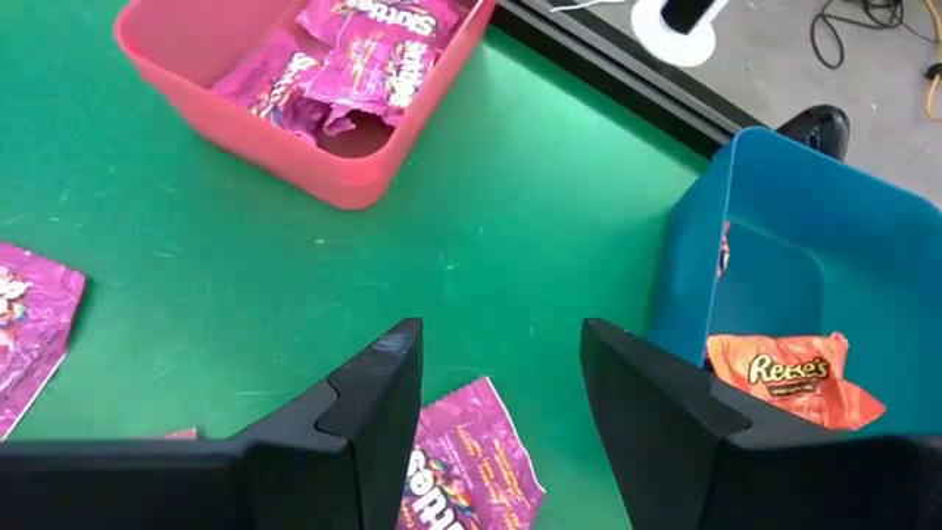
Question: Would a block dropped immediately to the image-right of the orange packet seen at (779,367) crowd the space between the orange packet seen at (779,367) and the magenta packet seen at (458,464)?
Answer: no

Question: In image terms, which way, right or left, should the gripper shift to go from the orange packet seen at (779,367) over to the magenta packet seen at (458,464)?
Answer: left

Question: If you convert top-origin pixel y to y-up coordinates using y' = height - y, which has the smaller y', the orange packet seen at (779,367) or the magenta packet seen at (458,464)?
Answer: the magenta packet

